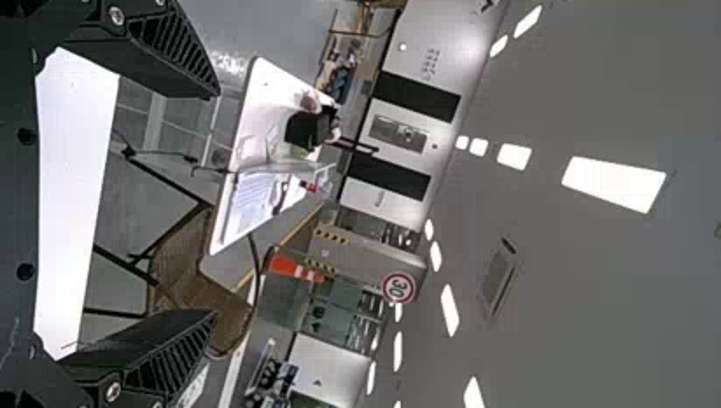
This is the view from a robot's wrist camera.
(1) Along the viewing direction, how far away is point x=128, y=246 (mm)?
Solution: 1868 mm
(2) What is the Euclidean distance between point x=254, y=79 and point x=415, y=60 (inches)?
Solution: 345.9 in
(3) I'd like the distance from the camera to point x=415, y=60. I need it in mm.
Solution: 9099 mm
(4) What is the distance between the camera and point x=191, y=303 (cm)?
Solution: 169.4 cm
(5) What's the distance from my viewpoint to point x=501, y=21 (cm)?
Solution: 895.8 cm
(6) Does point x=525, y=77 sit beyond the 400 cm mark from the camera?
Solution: yes
